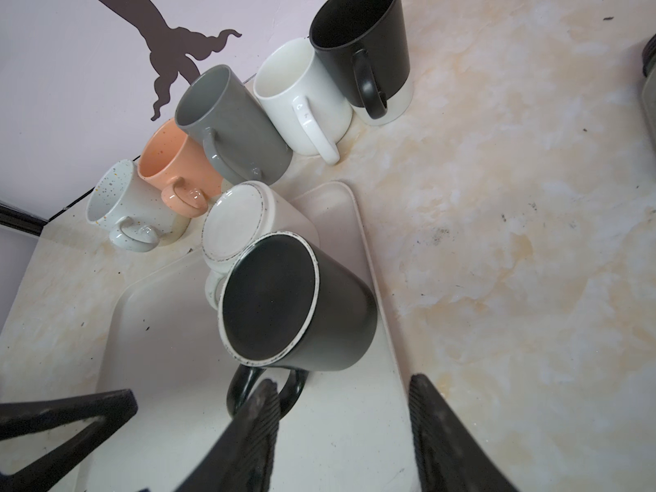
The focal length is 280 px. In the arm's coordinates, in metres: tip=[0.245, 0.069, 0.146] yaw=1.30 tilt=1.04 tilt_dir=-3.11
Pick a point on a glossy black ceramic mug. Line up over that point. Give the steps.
Glossy black ceramic mug: pixel (297, 313)
Where the gripper would land: (423, 390)
Offset right in the image: about -0.044 m
Offset up in the image: about 0.038 m
Image right, in the arm's axes = (cos(yaw), sin(yaw)) = (cos(1.30), sin(1.30)) = (0.267, 0.964)
Image up, in the arm's axes = (-sin(yaw), cos(yaw)) = (-0.964, 0.267)
Move = offset right * image right + offset up * image up = -0.044 * (0.267, 0.964) + 0.038 * (-0.964, 0.267) = (-0.048, -0.032) m
Target = tip + move = (0.245, 0.069) + (-0.048, -0.032) = (0.197, 0.037) m
Length of the move = sqrt((-0.048)^2 + (-0.032)^2) = 0.058 m
Lined up before the move (within 0.02 m)? 0.058 >= 0.02, so no
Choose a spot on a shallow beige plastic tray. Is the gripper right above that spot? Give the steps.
Shallow beige plastic tray: pixel (343, 436)
Where the gripper would land: (423, 390)
Offset right in the image: about -0.064 m
Offset up in the image: about -0.028 m
Image right, in the arm's axes = (cos(yaw), sin(yaw)) = (cos(1.30), sin(1.30)) = (0.267, 0.964)
Image up, in the arm's axes = (-sin(yaw), cos(yaw)) = (-0.964, 0.267)
Move = offset right * image right + offset up * image up = -0.064 * (0.267, 0.964) + (-0.028) * (-0.964, 0.267) = (0.010, -0.069) m
Target = tip + move = (0.245, 0.069) + (0.010, -0.069) = (0.255, 0.000) m
Length of the move = sqrt(0.010^2 + (-0.069)^2) = 0.070 m
Lined up (within 0.02 m)? 0.070 >= 0.02, so no
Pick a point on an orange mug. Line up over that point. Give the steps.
Orange mug: pixel (174, 168)
Where the gripper would land: (423, 390)
Offset right in the image: about -0.227 m
Offset up in the image: about 0.211 m
Image right, in the arm's axes = (cos(yaw), sin(yaw)) = (cos(1.30), sin(1.30)) = (0.267, 0.964)
Image up, in the arm's axes = (-sin(yaw), cos(yaw)) = (-0.964, 0.267)
Move = offset right * image right + offset up * image up = -0.227 * (0.267, 0.964) + 0.211 * (-0.964, 0.267) = (-0.264, -0.162) m
Target = tip + move = (0.245, 0.069) + (-0.264, -0.162) = (-0.019, -0.093) m
Length of the move = sqrt((-0.264)^2 + (-0.162)^2) = 0.310 m
Lined up before the move (within 0.02 m)? 0.310 >= 0.02, so no
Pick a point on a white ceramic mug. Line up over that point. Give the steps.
White ceramic mug: pixel (305, 105)
Where the gripper would land: (423, 390)
Offset right in the image: about -0.063 m
Offset up in the image: about 0.235 m
Image right, in the arm's axes = (cos(yaw), sin(yaw)) = (cos(1.30), sin(1.30)) = (0.267, 0.964)
Image up, in the arm's axes = (-sin(yaw), cos(yaw)) = (-0.964, 0.267)
Move = offset right * image right + offset up * image up = -0.063 * (0.267, 0.964) + 0.235 * (-0.964, 0.267) = (-0.243, 0.002) m
Target = tip + move = (0.245, 0.069) + (-0.243, 0.002) = (0.002, 0.071) m
Length of the move = sqrt((-0.243)^2 + 0.002^2) = 0.243 m
Lined up before the move (within 0.02 m)? 0.243 >= 0.02, so no
